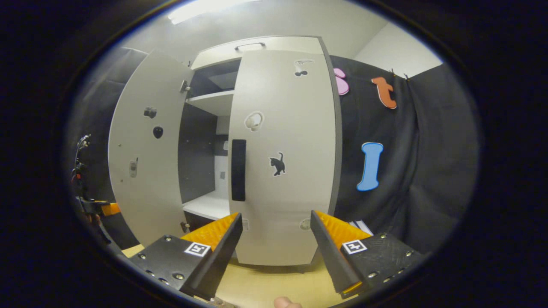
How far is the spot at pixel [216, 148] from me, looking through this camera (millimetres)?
656
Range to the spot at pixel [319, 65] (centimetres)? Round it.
31
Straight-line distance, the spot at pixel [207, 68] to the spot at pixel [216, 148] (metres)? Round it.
0.44
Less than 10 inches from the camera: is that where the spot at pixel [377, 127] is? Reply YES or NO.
NO
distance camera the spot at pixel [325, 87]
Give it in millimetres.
313
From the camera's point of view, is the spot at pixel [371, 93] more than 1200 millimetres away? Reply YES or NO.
NO
